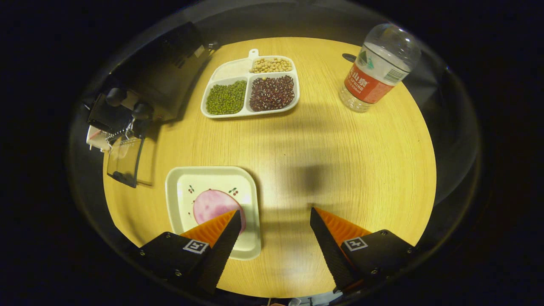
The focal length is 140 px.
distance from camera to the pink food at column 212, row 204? About 15.8 centimetres.
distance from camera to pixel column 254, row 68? About 18.7 centimetres.
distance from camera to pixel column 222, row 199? About 16.0 centimetres.
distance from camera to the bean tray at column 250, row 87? About 18.6 centimetres.
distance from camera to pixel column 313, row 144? About 17.2 centimetres.
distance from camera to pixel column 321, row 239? About 9.7 centimetres.
